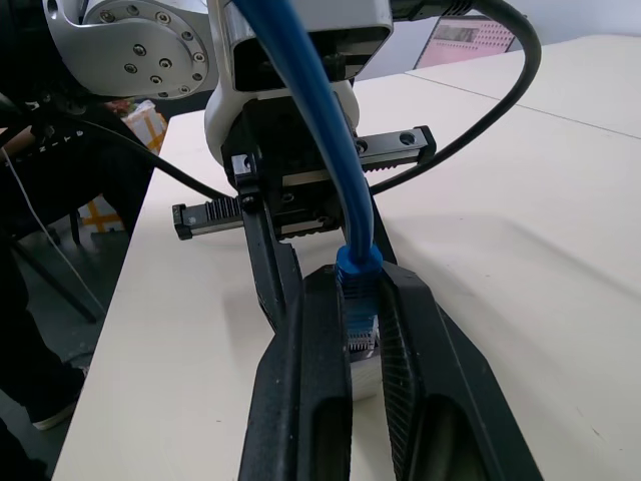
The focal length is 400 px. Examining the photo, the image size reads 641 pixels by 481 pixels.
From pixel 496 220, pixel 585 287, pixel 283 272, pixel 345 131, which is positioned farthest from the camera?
pixel 496 220

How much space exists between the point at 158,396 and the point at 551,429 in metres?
0.14

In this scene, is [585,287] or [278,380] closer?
[278,380]

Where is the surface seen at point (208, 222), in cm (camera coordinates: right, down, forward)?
(-4.2, -0.7, 16.1)

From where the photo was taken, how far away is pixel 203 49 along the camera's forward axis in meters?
0.19

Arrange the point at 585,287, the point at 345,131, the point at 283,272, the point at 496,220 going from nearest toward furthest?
the point at 345,131 → the point at 283,272 → the point at 585,287 → the point at 496,220

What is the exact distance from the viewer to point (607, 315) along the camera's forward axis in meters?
0.15

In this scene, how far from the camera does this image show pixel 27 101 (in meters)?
0.19

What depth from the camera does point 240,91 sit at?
0.426ft

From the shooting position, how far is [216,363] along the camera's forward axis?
6.42 inches

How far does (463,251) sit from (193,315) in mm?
139

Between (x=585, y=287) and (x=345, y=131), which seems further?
(x=585, y=287)

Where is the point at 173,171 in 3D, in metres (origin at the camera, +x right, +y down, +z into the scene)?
(-0.074, -0.036, 0.210)

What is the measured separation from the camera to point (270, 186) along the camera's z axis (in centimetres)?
14.2

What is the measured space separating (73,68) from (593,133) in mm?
352

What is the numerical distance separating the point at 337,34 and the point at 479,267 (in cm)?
13.6

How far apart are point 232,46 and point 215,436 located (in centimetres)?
12.1

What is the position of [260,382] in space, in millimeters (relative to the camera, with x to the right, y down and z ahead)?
(-8, 23, 63)

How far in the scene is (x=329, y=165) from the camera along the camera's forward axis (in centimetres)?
6.5

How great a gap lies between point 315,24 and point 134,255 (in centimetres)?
19.8

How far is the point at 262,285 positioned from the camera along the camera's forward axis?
124 millimetres

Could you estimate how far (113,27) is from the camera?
0.566ft
